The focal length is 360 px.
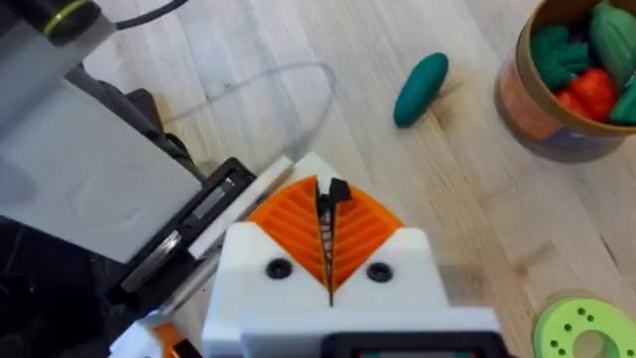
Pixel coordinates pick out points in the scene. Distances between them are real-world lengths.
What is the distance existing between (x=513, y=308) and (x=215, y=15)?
461mm

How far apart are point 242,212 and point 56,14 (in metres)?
0.113

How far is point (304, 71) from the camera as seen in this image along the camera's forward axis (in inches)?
16.47

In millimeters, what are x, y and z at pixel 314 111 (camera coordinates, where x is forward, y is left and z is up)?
(407, 9, 69)

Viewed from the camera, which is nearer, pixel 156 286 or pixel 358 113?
pixel 156 286

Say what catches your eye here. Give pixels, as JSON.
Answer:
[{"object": "flat green ring disc", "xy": [582, 328]}]

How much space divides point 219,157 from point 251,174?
0.726 ft

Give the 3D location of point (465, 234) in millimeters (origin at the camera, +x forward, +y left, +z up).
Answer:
(364, -144, -61)

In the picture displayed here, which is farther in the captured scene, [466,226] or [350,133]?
[350,133]

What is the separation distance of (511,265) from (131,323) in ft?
1.076

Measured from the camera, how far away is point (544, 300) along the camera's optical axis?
13.59 inches

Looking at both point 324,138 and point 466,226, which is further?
point 324,138

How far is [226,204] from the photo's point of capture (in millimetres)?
190

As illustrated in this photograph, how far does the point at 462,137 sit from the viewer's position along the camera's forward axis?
0.385m

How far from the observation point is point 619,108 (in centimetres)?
29.6

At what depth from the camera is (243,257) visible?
0.143 m

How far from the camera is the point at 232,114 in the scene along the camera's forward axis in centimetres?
41.5

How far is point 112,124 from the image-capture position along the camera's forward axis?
154mm
